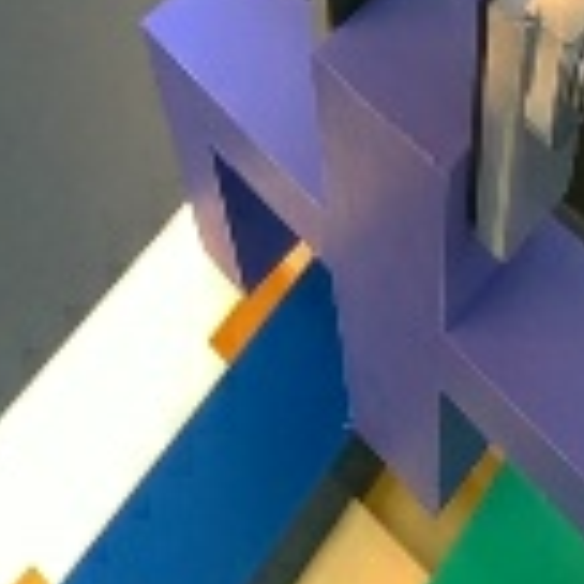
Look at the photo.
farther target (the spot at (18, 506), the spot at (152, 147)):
The spot at (152, 147).
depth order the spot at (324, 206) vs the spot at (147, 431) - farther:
The spot at (147, 431).
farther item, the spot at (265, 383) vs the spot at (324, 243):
The spot at (265, 383).
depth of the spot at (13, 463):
26 cm.
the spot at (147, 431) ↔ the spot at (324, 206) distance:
11 cm.
